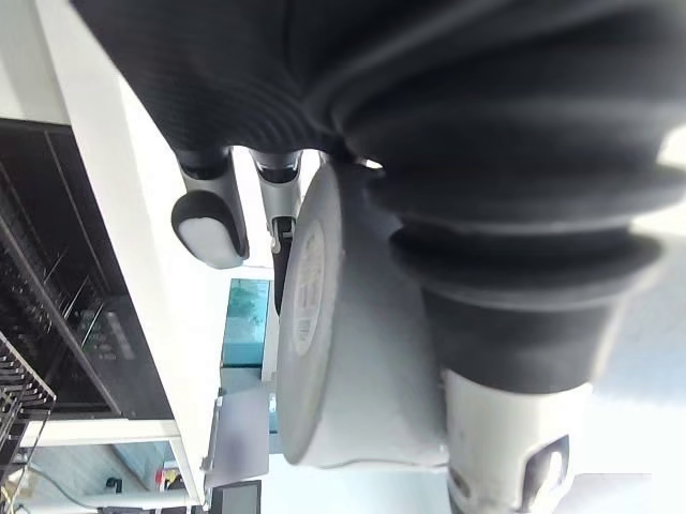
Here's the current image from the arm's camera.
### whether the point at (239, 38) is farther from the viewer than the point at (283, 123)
No.

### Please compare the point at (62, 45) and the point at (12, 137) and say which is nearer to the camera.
The point at (62, 45).

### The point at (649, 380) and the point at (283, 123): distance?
12 centimetres.

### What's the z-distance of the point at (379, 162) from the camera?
6 centimetres.

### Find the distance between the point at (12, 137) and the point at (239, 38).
35 centimetres.

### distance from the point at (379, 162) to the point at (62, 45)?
26 centimetres.

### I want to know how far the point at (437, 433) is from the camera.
7 centimetres.

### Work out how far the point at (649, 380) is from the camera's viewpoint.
9 centimetres.

